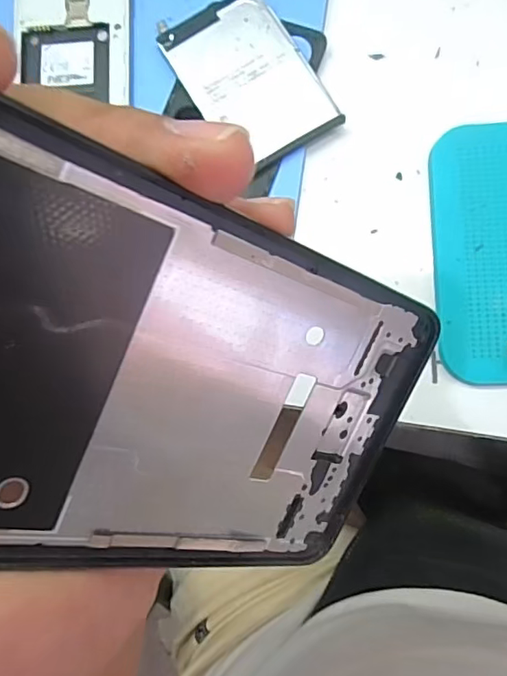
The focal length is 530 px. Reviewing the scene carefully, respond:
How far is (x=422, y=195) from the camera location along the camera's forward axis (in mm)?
288

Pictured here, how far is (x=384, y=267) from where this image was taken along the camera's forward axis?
286 millimetres

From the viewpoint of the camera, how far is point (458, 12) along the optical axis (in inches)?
11.66

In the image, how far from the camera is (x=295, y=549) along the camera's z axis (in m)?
0.14

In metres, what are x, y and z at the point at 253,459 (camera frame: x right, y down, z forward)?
(0.000, 0.027, 0.118)

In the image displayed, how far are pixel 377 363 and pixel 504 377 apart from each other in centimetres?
16.7

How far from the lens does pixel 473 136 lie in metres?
0.28

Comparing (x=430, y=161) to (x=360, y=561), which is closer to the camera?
(x=430, y=161)

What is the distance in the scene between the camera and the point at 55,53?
1.017 feet

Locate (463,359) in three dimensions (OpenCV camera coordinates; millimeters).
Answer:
(108, 11, 269)

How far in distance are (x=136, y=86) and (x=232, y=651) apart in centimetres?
39.8

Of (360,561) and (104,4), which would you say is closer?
(104,4)

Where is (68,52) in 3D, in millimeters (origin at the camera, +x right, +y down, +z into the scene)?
(-103, -160, 308)

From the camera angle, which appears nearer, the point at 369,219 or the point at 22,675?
the point at 22,675

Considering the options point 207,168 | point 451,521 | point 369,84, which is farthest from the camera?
point 451,521

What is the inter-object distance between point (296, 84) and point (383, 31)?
6.2cm

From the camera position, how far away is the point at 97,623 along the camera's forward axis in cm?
10.3

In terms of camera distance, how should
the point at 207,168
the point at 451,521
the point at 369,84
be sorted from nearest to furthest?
the point at 207,168 → the point at 369,84 → the point at 451,521

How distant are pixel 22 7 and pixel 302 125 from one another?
0.17 meters

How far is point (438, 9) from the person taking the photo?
29.8 cm

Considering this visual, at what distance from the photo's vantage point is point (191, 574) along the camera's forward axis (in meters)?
0.46

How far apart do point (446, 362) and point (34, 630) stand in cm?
22.9

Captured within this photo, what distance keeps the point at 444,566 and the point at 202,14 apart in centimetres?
37.3
